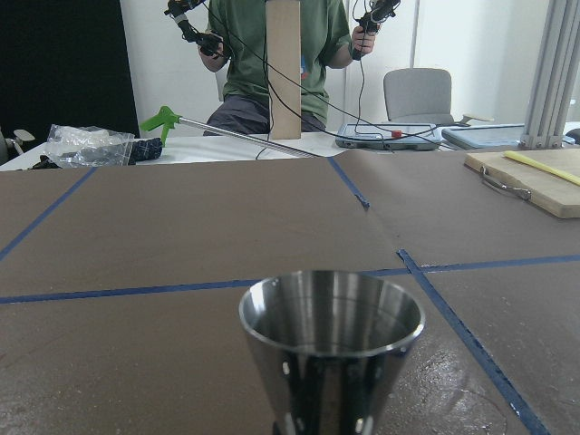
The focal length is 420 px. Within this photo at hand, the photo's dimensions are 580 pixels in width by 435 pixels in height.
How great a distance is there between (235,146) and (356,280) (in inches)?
43.28

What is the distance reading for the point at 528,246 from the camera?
1.404ft

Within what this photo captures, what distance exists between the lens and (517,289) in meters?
0.357

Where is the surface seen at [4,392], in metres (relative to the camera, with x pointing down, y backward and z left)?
(0.108, -0.262, 0.180)

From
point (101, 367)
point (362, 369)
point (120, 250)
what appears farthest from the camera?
point (120, 250)

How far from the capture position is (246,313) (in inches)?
7.27

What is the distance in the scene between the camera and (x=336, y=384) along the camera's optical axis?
0.153 metres

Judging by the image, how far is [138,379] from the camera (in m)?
0.271

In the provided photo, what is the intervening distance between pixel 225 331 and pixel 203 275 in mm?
87

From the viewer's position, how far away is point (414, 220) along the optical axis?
1.615ft

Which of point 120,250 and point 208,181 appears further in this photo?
point 208,181

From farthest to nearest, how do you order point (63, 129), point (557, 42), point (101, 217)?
point (63, 129)
point (557, 42)
point (101, 217)

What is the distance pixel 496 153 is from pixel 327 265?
44.6 centimetres

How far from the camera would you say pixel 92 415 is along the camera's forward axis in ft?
0.806

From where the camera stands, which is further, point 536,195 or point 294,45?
point 294,45

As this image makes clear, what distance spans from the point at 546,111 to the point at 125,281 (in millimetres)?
740

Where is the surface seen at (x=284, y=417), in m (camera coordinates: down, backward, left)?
(0.079, -0.169, 0.003)

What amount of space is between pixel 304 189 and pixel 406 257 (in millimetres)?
224

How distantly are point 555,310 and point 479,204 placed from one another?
22.8 cm

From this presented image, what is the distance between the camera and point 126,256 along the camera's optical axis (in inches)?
16.66

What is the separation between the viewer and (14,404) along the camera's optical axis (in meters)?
0.253

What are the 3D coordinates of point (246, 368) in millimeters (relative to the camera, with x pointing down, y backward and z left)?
(98, -278, 29)

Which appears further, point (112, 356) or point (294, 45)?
point (294, 45)
